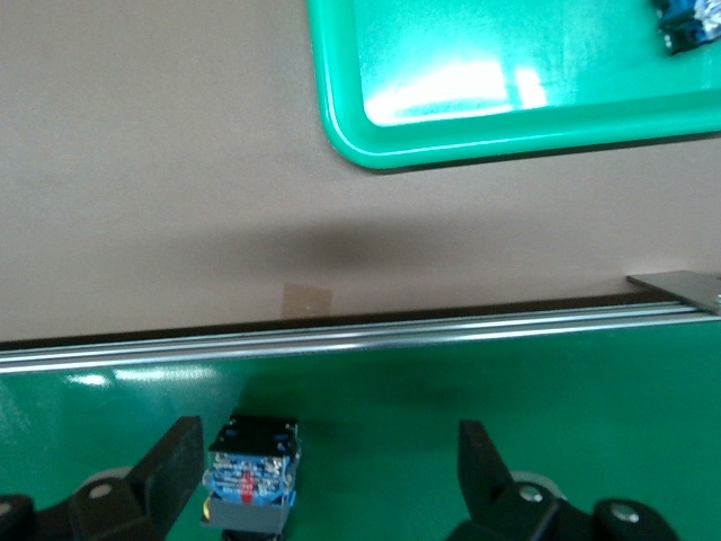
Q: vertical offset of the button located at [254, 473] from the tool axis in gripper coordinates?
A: Down by 0.021 m.
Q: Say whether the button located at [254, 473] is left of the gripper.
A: Yes.
